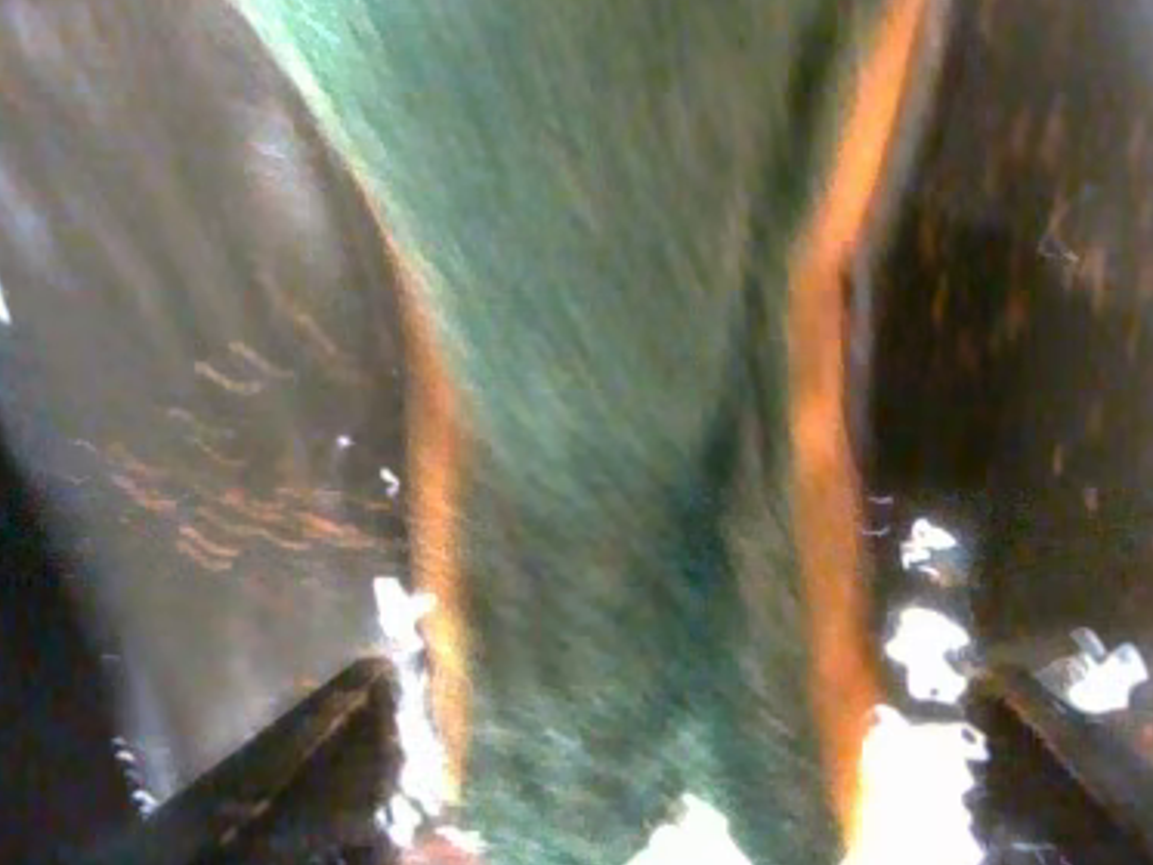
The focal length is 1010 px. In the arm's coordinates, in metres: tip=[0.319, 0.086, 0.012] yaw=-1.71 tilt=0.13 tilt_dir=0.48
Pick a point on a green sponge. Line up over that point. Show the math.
Green sponge: pixel (625, 415)
Going straight down, the gripper lands at: (689, 627)
Offset right in the image ~ -0.006 m
Offset up in the image ~ 0.024 m
Image right, in the arm's axes = (cos(yaw), sin(yaw)) = (cos(-1.71), sin(-1.71)) = (-0.139, -0.990)
Image up, in the arm's axes = (-sin(yaw), cos(yaw)) = (0.990, -0.139)
Move = offset right * image right + offset up * image up = -0.006 * (-0.139, -0.990) + 0.024 * (0.990, -0.139) = (0.025, 0.003) m
New position = tip + move = (0.319, 0.086) + (0.025, 0.003) = (0.344, 0.089) m
Distance to move = sqrt(0.025**2 + 0.003**2) = 0.025 m
Lined up before the move (within 0.02 m)? 0.025 >= 0.02, so no
